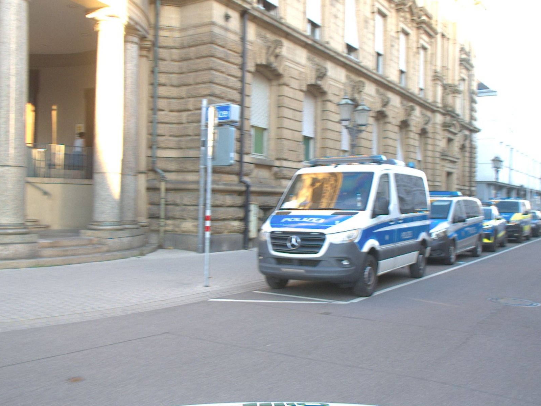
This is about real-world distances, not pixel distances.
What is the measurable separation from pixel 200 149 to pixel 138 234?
313 centimetres

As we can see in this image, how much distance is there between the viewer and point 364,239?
9090 millimetres

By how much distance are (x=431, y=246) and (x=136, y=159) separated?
797 cm

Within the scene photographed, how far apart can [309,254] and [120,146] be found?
7.01m

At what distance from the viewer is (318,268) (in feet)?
29.1

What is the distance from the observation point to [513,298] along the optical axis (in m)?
9.16

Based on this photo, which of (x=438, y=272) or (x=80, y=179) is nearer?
(x=438, y=272)

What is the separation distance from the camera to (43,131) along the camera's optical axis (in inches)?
784

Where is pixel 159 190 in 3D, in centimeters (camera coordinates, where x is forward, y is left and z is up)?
(1659, 339, 35)

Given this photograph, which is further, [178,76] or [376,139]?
[376,139]

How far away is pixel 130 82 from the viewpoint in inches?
579

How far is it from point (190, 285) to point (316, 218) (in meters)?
2.76

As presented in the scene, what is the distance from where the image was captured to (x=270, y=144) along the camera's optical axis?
1982 cm

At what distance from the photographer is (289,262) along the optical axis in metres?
9.25

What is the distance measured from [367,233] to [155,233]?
8915 millimetres

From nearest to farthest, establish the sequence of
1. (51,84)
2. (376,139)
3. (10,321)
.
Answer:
(10,321), (51,84), (376,139)

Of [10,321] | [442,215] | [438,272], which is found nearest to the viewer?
[10,321]

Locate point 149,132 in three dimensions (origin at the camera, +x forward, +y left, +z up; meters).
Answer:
(16.49, 3.68, 2.05)

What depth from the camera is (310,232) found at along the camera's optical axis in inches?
357

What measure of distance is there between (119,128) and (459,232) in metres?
9.79

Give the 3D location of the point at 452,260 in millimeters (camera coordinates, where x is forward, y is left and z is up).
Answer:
(15112, -4993, -1493)

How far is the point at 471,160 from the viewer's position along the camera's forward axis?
43906mm

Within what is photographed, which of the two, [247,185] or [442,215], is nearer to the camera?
[442,215]
